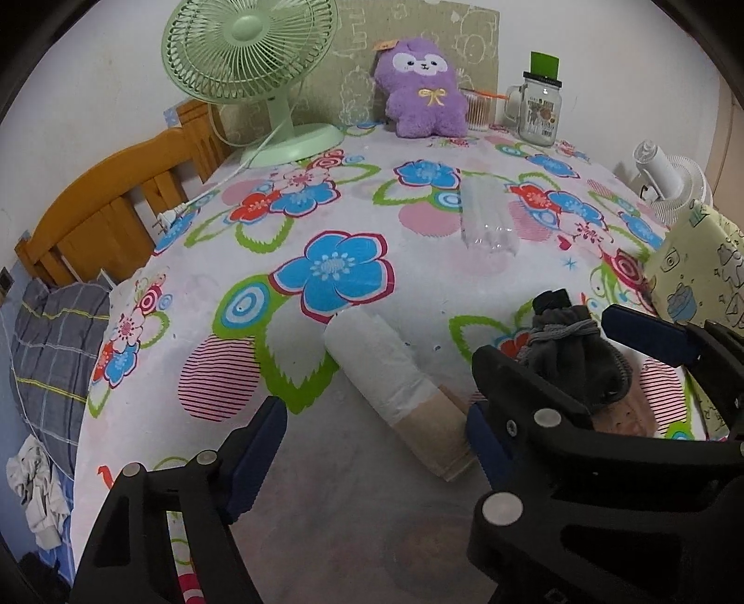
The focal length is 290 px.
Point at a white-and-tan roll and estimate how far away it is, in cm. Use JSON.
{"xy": [395, 386], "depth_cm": 12.6}
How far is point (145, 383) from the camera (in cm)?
14.7
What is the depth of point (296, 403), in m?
0.138
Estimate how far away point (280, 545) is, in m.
0.095
